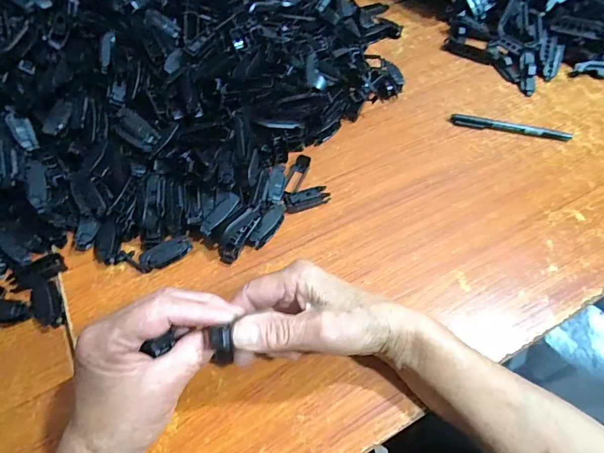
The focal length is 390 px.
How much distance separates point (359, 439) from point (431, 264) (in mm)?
169

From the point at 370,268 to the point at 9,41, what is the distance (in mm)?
418

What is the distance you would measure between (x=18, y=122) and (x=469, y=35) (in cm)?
58.2

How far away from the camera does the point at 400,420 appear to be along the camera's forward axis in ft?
0.98

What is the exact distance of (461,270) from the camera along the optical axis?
14.55 inches

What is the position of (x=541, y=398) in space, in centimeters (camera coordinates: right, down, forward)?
(16.6, 12.0, 26.8)

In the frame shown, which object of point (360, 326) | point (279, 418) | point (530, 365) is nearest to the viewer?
point (360, 326)

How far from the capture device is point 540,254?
379 mm

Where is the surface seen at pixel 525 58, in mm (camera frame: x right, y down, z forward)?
(301, -227, 520)

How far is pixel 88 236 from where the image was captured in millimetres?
371

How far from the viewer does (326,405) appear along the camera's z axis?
1.000ft

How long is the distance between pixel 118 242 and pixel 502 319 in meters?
0.36

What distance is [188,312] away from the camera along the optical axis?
246mm

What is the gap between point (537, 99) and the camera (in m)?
0.50

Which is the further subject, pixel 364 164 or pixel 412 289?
pixel 364 164

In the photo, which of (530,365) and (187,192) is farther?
(530,365)

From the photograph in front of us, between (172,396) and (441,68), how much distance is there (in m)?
0.52

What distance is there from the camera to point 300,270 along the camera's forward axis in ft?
0.92

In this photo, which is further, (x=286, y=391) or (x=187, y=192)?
(x=187, y=192)

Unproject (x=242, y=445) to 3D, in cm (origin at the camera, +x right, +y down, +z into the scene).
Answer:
(-4.5, 16.4, 28.9)

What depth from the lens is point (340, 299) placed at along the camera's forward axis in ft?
0.88

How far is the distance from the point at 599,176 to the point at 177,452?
19.75 inches

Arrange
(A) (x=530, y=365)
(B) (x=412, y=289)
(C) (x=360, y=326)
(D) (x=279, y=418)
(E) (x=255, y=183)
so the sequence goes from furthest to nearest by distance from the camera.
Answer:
(A) (x=530, y=365), (E) (x=255, y=183), (B) (x=412, y=289), (D) (x=279, y=418), (C) (x=360, y=326)
